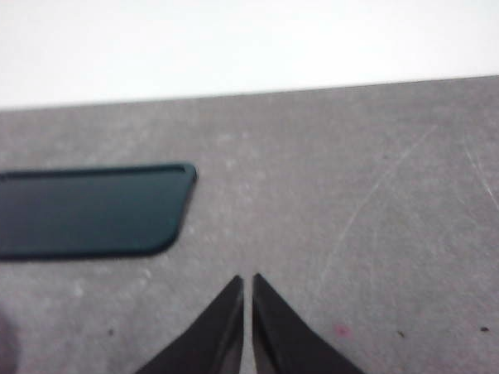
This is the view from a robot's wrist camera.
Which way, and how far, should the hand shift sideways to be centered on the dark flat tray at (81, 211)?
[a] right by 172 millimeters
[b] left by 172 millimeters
b
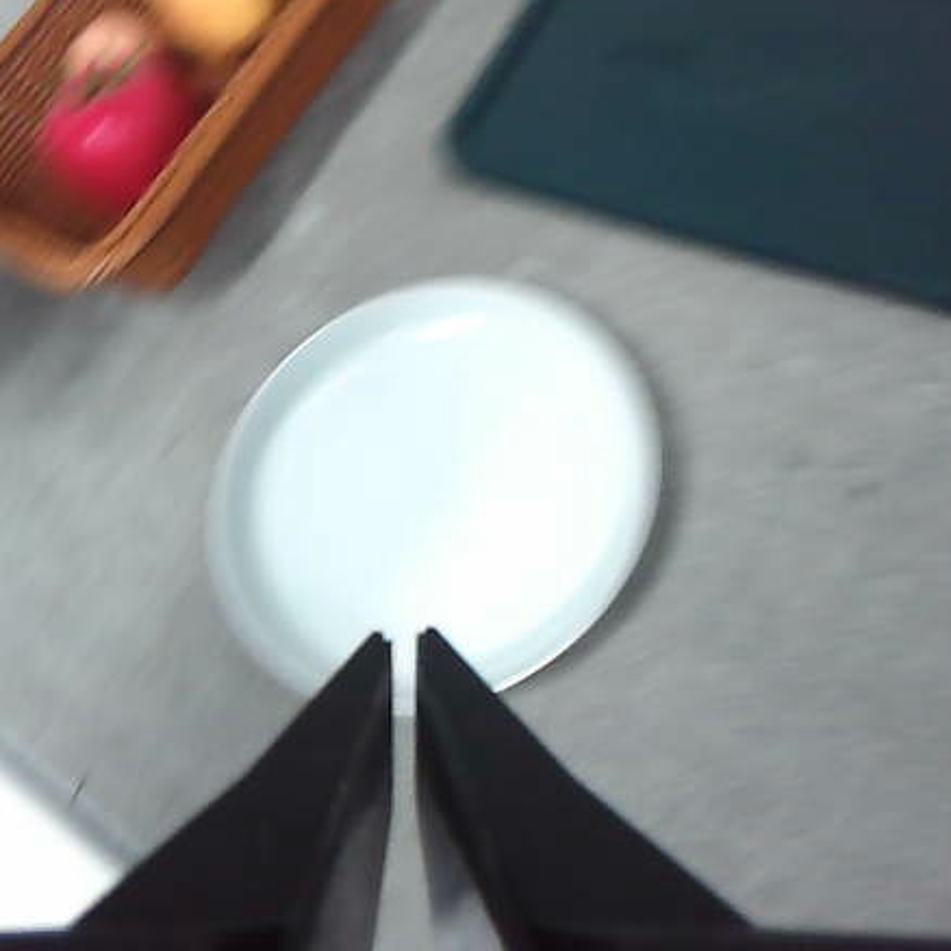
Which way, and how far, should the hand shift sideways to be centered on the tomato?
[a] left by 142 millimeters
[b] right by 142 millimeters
a
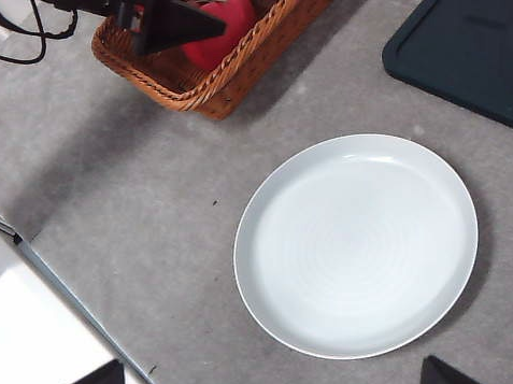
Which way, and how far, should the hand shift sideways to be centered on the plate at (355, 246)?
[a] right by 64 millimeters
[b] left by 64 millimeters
a
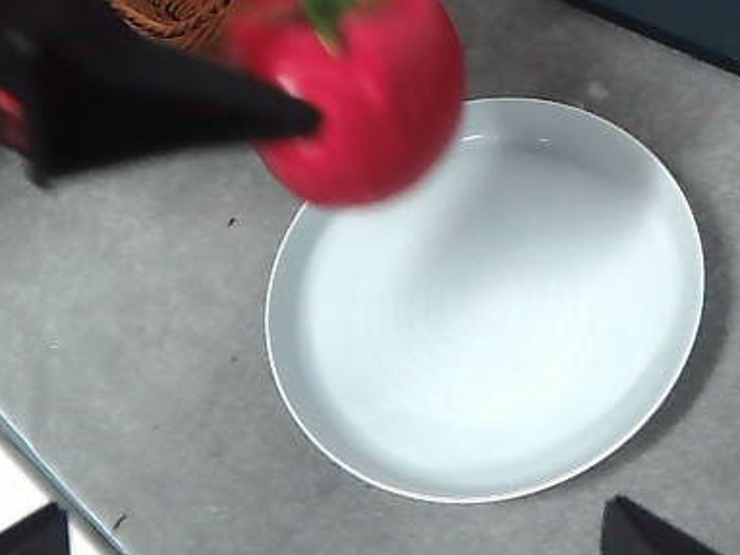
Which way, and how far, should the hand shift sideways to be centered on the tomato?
right by 6 millimeters
